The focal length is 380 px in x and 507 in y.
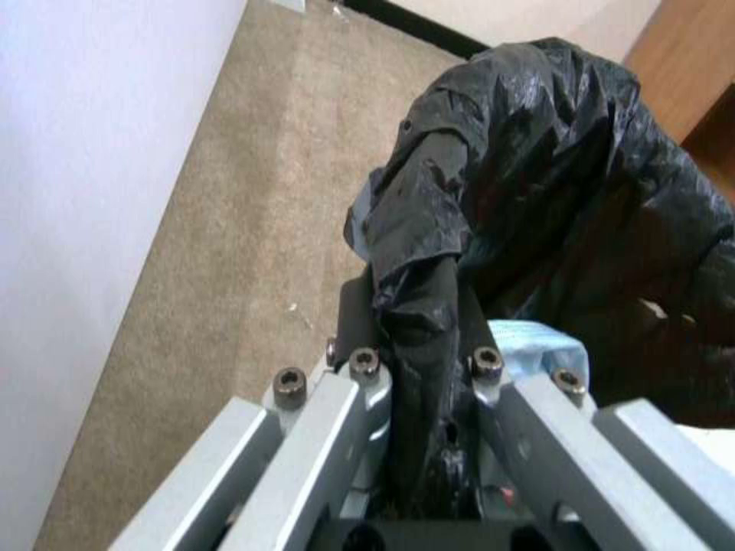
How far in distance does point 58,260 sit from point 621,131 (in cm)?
37.6

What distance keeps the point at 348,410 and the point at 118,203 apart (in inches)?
15.59

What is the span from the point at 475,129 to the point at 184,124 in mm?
543

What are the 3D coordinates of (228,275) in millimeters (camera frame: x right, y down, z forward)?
(-195, 3, 521)

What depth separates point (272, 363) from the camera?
1.570 feet

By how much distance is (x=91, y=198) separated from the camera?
324mm

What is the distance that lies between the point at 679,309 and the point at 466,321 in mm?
157

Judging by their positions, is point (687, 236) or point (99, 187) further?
point (99, 187)

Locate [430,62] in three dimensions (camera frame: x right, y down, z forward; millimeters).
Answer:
(178, -449, 1056)

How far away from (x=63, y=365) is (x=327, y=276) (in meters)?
0.330

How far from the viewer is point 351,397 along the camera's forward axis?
0.269 feet

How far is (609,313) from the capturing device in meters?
0.204

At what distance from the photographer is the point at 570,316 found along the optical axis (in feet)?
0.683

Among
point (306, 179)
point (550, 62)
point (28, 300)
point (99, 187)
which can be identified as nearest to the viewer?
point (550, 62)

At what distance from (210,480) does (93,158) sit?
0.338 metres

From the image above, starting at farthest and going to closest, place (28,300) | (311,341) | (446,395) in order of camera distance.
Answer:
(311,341) > (28,300) > (446,395)

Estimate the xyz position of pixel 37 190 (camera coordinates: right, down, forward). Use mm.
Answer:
(-227, -43, 254)

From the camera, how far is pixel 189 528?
61 millimetres

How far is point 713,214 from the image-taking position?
0.574ft

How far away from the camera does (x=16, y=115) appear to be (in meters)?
0.225

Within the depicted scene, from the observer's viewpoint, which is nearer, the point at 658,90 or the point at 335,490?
the point at 335,490

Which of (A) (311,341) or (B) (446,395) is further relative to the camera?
(A) (311,341)

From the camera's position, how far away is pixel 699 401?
0.190 metres
